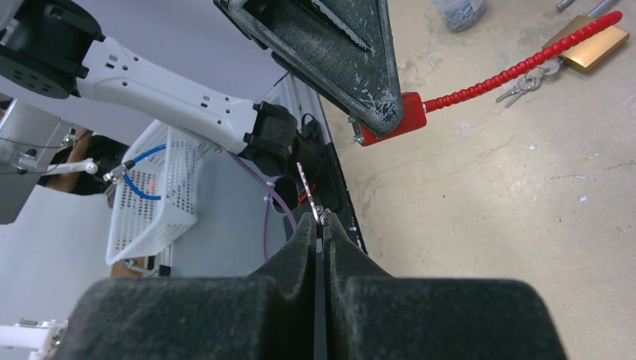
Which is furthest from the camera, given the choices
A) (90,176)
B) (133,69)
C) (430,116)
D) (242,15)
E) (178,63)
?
(90,176)

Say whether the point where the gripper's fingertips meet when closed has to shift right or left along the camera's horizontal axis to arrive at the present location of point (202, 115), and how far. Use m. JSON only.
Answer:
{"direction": "left", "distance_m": 0.149}

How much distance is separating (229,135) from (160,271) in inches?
19.16

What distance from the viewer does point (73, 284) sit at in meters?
2.202

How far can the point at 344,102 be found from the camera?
13.9 cm

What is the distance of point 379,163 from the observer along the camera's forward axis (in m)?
0.472

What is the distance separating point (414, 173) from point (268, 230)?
10.98 inches

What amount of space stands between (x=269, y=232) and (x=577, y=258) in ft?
1.405

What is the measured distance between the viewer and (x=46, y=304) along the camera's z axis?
2.048 metres

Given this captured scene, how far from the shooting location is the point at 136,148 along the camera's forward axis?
2.956ft

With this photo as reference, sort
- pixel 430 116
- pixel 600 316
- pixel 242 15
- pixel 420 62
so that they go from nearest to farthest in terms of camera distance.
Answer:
pixel 242 15
pixel 600 316
pixel 430 116
pixel 420 62

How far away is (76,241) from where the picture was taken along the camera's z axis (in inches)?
91.90

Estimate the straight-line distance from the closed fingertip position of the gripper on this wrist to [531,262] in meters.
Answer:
0.257

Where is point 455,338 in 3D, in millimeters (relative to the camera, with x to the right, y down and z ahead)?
(12, 14, 31)

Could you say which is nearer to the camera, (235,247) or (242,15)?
(242,15)

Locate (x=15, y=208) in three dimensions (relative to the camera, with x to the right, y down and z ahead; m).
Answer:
(-0.978, 0.074, 1.020)

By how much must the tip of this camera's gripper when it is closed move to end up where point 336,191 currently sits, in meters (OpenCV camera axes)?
(0.020, -0.006, 0.348)

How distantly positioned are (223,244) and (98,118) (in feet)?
1.830

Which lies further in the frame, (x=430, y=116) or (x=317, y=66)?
(x=430, y=116)

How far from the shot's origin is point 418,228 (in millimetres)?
394

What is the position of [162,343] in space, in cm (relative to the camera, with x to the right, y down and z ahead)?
(-1.5, 1.5, 3.0)

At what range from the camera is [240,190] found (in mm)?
685

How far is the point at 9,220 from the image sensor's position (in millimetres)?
1025

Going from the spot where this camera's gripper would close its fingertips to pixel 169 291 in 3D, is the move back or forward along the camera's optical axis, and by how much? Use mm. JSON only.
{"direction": "back", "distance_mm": 116}

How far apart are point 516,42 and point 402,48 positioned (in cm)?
17.6

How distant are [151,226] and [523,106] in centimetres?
67.5

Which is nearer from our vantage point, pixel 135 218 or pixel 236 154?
pixel 236 154
